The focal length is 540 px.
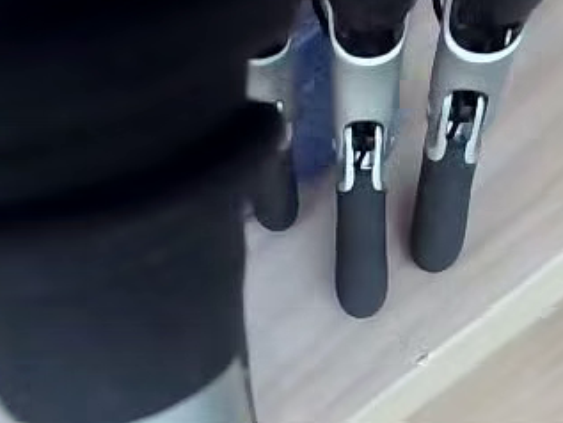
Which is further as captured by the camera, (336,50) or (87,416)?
(336,50)

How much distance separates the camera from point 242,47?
0.188 feet

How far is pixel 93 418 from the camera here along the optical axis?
2.22 inches

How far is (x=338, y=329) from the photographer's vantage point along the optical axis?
0.430 feet

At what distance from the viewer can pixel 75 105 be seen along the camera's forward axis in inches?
1.80

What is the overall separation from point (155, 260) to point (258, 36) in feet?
0.084

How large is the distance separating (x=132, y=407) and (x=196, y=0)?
0.041 metres

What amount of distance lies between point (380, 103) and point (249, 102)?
5.9cm

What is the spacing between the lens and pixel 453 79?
10.8 cm

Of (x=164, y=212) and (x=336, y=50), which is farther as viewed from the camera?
(x=336, y=50)

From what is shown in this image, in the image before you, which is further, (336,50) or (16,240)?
(336,50)

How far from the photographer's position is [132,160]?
0.050 m

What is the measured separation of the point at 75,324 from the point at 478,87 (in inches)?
3.44

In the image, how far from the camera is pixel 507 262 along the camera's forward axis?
0.124m

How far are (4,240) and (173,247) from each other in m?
0.014

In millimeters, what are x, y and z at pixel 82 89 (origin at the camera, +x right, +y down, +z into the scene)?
(-16, -9, 46)

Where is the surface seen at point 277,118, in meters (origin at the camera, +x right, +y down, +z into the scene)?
(0.000, -0.010, 0.061)

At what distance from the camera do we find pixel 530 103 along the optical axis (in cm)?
14.1

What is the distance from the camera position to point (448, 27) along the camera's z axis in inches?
4.12

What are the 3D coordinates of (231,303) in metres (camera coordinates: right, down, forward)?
(-0.006, 0.011, 0.062)
